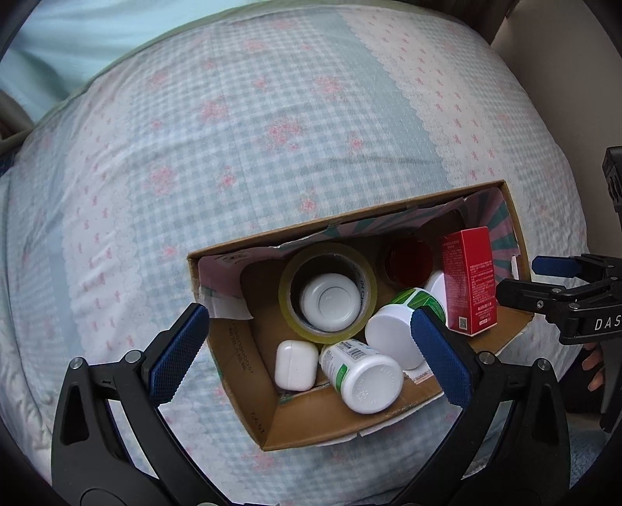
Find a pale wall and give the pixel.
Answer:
(583, 78)

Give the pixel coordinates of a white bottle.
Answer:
(329,300)

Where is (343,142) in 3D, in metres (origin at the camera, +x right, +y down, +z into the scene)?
(0.040, -0.119, 0.280)

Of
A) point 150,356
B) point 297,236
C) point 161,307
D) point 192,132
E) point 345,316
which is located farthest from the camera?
point 192,132

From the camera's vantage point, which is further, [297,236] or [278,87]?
[278,87]

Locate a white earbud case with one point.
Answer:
(296,363)

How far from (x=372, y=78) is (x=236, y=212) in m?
0.287

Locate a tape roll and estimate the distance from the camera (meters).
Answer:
[288,300], 0.210 meters

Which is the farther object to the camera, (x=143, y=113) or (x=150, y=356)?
(x=143, y=113)

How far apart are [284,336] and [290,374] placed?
0.042 m

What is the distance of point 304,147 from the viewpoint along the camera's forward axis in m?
0.277

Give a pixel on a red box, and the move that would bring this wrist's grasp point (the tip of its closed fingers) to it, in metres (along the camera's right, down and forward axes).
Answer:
(469, 281), offset (0.147, 0.006, 0.056)

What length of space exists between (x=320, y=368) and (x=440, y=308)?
0.143 m

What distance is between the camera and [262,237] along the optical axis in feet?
0.528

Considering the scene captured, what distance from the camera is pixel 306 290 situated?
21.2 centimetres

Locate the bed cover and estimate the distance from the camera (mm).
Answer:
(272, 129), 279 mm

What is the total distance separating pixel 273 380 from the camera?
9.05 inches

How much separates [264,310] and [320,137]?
8.42 inches

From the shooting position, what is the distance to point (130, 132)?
0.878 ft

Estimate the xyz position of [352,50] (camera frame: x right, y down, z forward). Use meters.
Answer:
(0.070, -0.322, 0.314)

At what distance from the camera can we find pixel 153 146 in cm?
26.5

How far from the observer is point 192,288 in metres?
0.152

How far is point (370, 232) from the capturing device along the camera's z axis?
9.34 inches
